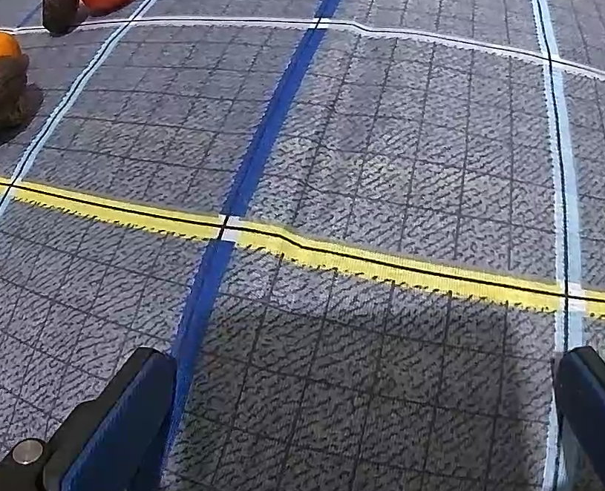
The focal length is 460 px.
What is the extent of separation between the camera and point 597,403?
0.08m

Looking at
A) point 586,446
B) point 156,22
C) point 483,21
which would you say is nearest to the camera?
point 586,446

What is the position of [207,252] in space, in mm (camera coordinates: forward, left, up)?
(135, 29, -2)

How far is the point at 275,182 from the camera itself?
0.14m

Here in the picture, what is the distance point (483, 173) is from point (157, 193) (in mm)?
108

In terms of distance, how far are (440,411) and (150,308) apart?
8.5cm

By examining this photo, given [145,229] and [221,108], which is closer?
[145,229]

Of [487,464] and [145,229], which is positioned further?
[145,229]

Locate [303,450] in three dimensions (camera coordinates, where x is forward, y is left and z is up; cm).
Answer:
(10.4, 0.1, -5.0)

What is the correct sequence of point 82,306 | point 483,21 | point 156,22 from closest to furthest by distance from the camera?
point 82,306, point 483,21, point 156,22

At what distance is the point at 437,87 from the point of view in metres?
0.16

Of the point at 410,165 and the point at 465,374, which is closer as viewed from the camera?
the point at 465,374

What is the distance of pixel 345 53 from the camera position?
0.17 metres

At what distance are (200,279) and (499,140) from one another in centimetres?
10.9

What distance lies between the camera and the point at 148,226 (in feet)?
0.47

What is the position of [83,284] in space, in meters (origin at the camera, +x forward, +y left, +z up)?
(0.135, 0.071, -0.013)

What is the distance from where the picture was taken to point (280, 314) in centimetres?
12.3

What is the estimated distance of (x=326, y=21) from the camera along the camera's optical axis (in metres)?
0.19

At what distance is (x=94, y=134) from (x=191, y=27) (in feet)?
0.24

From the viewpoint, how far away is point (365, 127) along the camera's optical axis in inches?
5.99

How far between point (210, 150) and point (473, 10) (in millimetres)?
139

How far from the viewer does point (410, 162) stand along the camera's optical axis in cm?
14.2

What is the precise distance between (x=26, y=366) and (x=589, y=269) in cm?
17.7
